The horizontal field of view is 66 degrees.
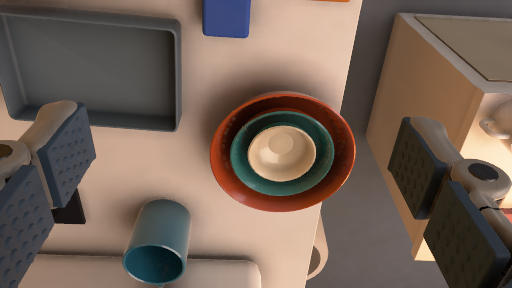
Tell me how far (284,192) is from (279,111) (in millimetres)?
125

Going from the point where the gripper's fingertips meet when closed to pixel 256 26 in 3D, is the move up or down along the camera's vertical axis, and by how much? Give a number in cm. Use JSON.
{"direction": "up", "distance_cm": 13.1}

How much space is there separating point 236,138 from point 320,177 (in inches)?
4.87

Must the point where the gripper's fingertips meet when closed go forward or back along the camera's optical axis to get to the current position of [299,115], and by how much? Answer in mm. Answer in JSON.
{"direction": "forward", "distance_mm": 320}

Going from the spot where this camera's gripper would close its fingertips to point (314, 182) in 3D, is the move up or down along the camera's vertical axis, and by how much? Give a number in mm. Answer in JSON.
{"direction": "down", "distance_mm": 54}

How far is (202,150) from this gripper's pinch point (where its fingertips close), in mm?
414

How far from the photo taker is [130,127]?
0.482 meters

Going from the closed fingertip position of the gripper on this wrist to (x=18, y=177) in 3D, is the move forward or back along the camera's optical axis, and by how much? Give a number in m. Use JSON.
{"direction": "back", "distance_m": 0.042}

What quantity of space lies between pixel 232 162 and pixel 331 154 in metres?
0.124

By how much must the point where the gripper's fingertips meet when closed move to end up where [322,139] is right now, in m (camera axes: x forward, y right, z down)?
(0.364, 0.089, -0.003)

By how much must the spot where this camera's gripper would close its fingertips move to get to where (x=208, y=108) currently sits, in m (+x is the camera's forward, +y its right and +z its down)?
(0.371, -0.058, -0.043)

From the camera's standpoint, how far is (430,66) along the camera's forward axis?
103.5cm

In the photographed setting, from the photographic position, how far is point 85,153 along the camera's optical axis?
13.2 cm

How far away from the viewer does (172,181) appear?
0.578 meters

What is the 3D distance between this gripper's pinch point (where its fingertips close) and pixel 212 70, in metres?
0.356

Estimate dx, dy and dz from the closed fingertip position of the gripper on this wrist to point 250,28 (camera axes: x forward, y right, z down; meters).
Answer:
(0.313, -0.002, -0.129)

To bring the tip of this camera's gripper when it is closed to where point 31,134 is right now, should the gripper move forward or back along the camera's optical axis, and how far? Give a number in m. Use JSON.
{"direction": "back", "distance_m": 0.027}

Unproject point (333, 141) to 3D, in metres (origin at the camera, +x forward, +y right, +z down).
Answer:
(0.517, 0.101, -0.003)

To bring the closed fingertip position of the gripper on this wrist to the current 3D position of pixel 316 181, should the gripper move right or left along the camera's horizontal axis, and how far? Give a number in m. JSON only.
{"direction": "right", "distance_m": 0.083}

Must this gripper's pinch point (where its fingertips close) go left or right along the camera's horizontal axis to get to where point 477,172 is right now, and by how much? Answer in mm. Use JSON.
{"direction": "right", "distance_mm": 64}
